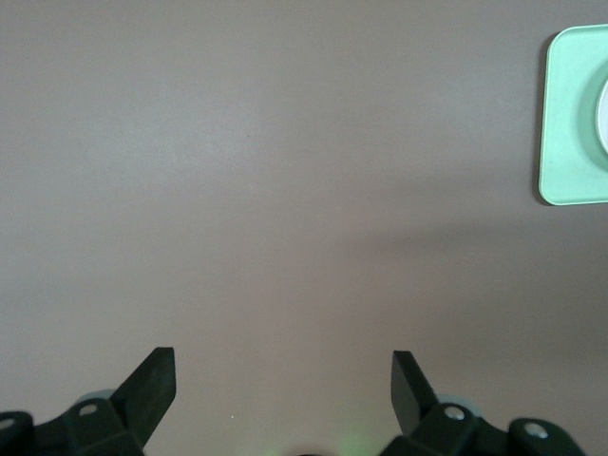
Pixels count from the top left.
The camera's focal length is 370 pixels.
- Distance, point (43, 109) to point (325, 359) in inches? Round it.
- 24 inches
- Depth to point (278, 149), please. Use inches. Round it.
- 23 inches
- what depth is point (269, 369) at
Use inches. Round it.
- 26 inches
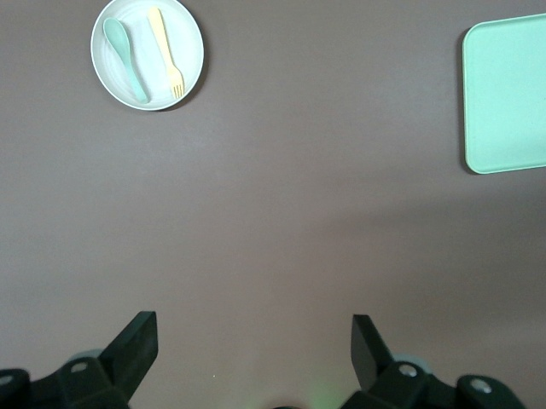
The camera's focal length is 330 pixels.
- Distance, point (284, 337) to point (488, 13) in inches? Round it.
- 28 inches
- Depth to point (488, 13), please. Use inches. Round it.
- 23 inches
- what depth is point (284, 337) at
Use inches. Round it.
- 27 inches
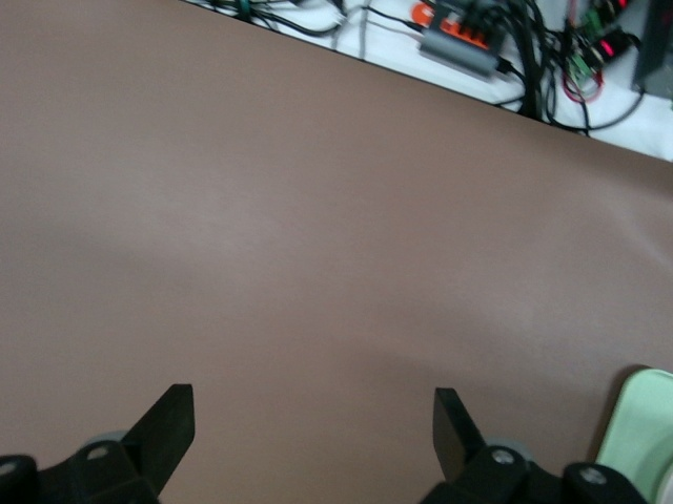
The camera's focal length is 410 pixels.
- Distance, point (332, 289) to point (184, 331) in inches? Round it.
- 7 inches
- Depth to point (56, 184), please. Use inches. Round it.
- 19 inches
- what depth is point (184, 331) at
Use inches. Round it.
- 19 inches
